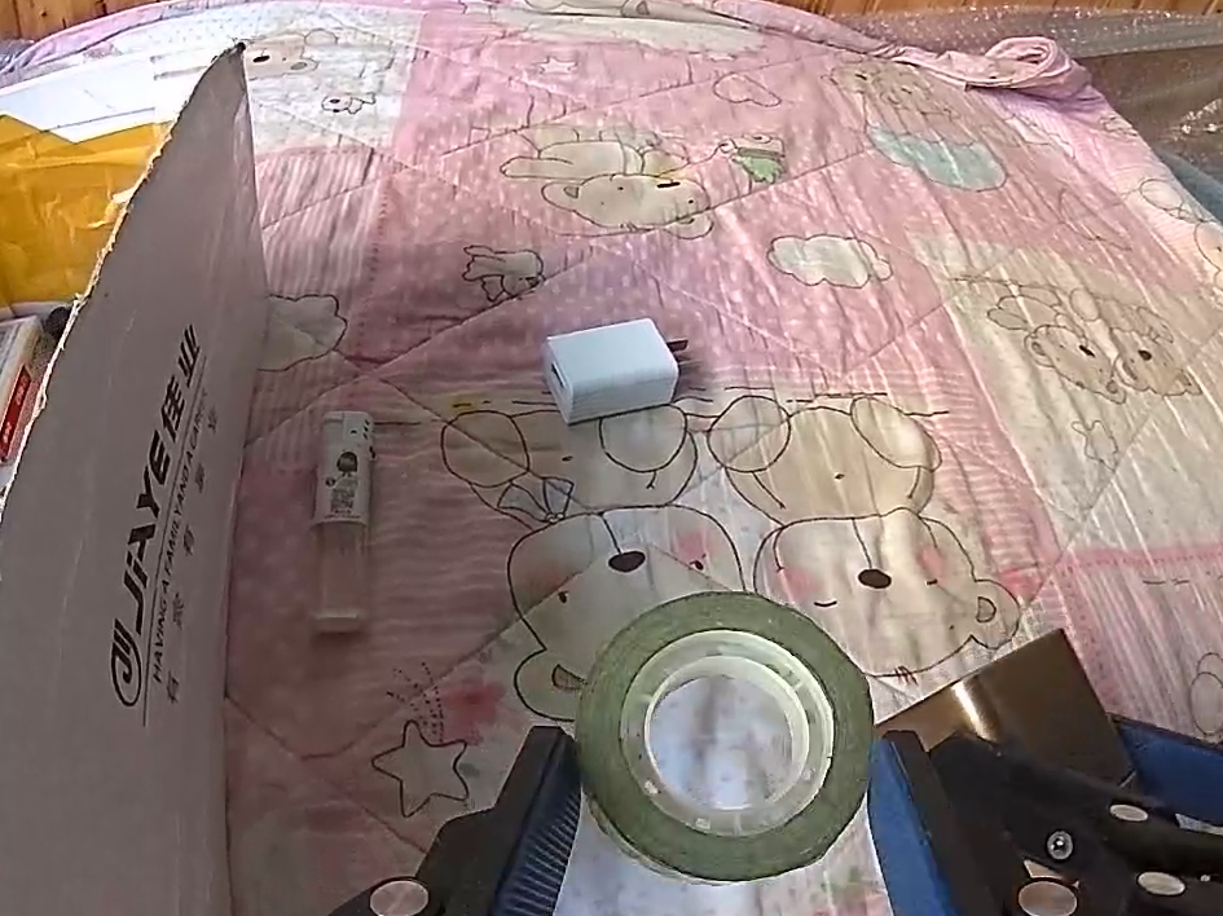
Query: If you use the white charger as a reference, is the box @ column 78, row 607 on the left or the right in the photo?
Result: left
Query: With the white charger as the fixed target, is the box @ column 78, row 607 moved down or up in the image?
Result: up
Query: Suppose the box @ column 78, row 607 doesn't move. Would the white charger have to travel farther from the camera or closer to the camera to reach it?
Result: closer
Query: is a 8 cm opening between the fingers wide enough for the white charger? (Y/N)
Result: Y
